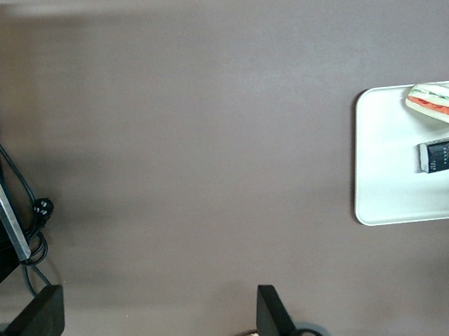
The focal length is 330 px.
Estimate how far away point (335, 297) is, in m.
0.667
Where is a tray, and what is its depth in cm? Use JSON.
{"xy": [394, 192], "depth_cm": 62.1}
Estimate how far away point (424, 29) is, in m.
0.565
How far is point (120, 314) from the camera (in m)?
0.667
